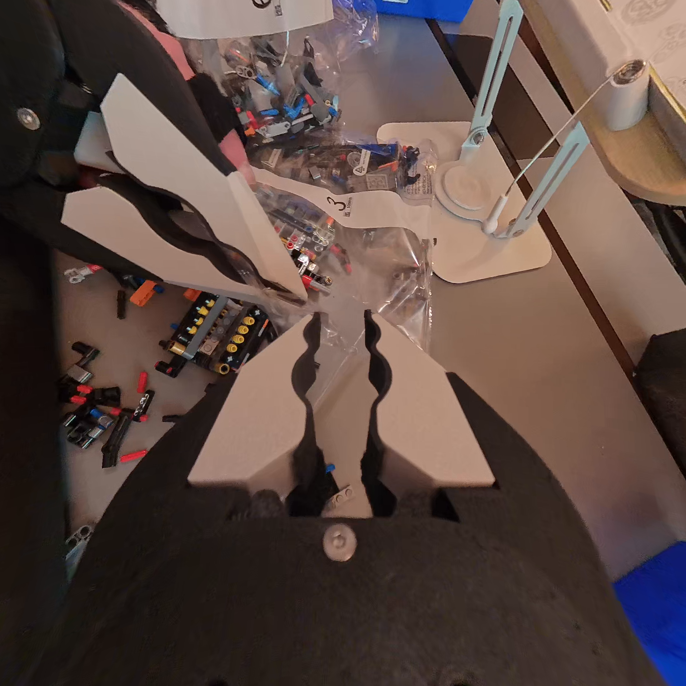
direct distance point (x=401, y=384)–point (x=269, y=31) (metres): 0.31
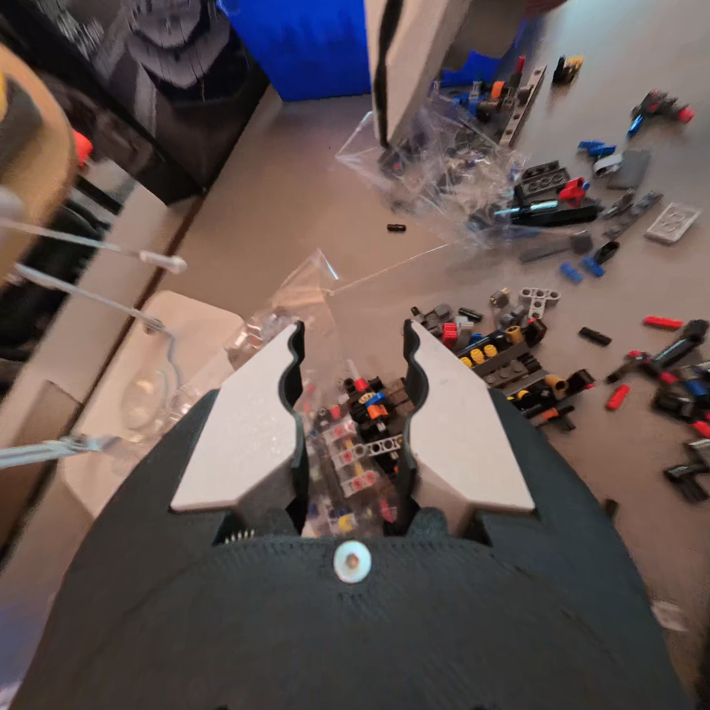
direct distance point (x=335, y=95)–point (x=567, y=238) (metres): 0.32
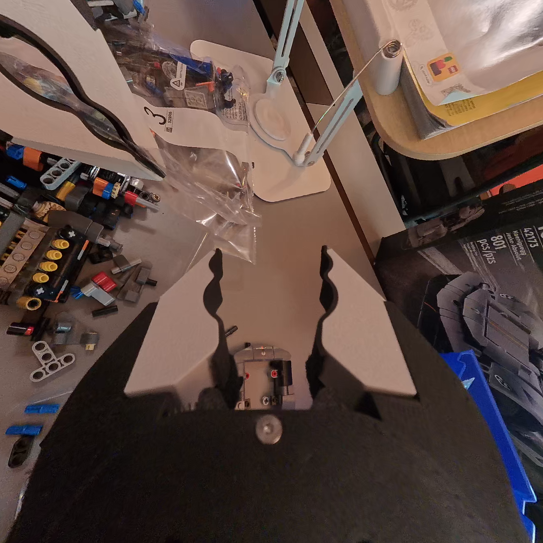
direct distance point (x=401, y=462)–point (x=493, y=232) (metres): 0.34
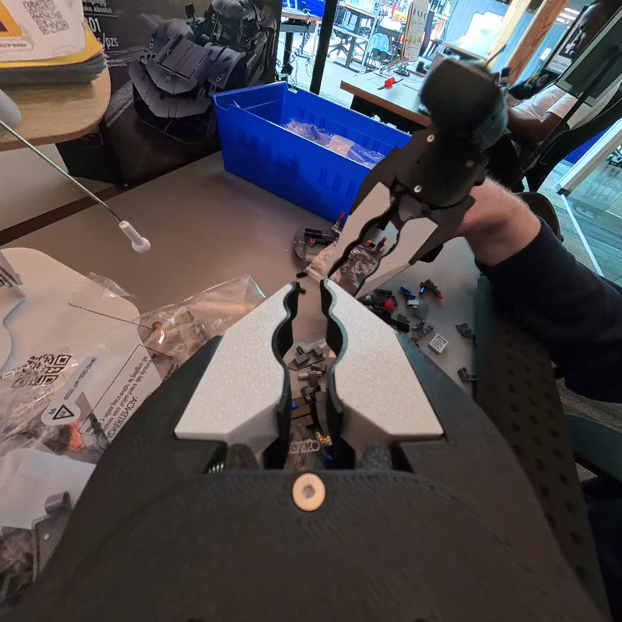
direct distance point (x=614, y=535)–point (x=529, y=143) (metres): 1.87
